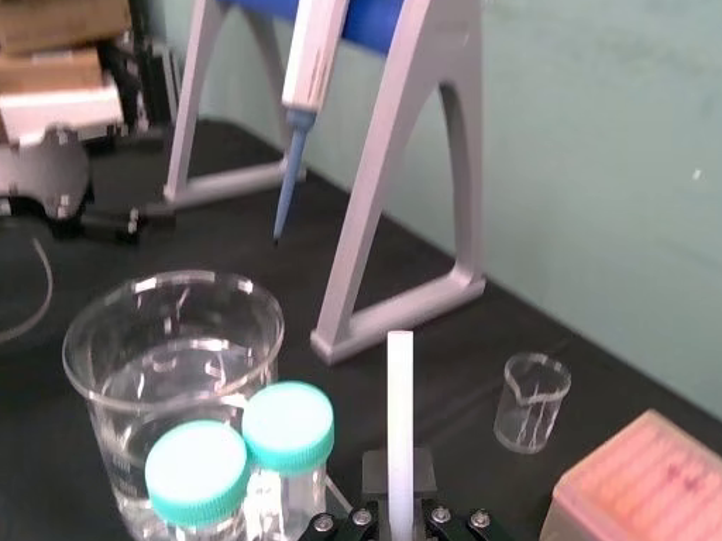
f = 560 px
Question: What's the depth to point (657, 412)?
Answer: 38.3 cm.

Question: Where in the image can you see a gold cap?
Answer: I don't see a gold cap.

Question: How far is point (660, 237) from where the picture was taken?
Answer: 64.2 cm.

